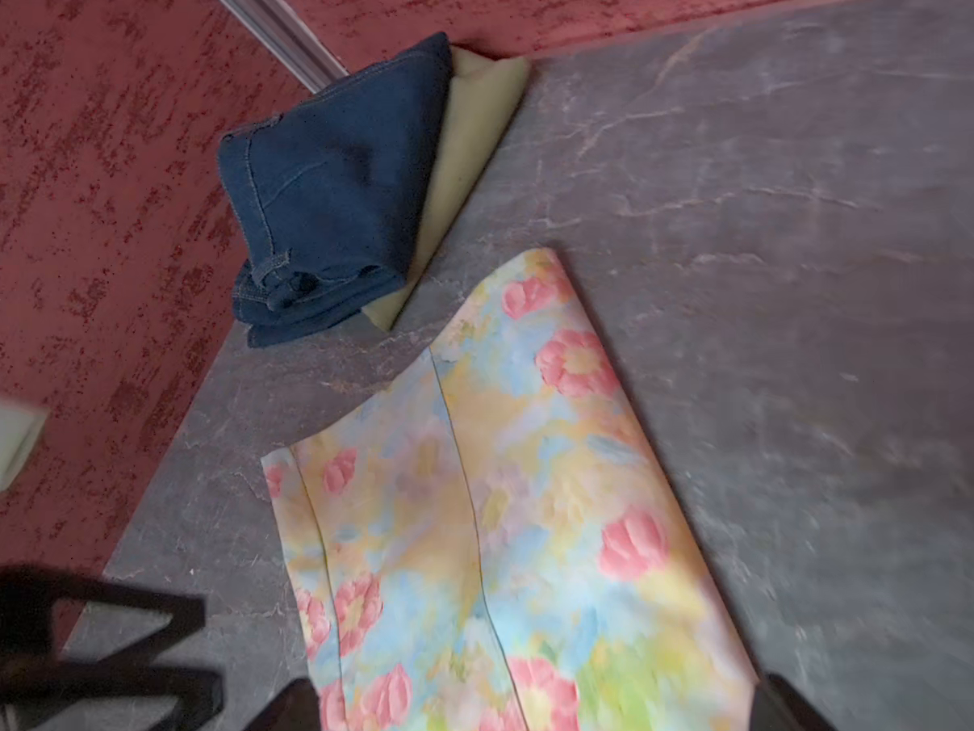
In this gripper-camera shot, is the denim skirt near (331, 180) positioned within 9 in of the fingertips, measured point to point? nope
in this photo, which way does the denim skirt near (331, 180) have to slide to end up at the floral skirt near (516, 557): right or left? right
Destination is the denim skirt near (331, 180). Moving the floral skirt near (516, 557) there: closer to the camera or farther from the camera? farther
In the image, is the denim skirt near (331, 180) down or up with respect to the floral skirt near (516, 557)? up
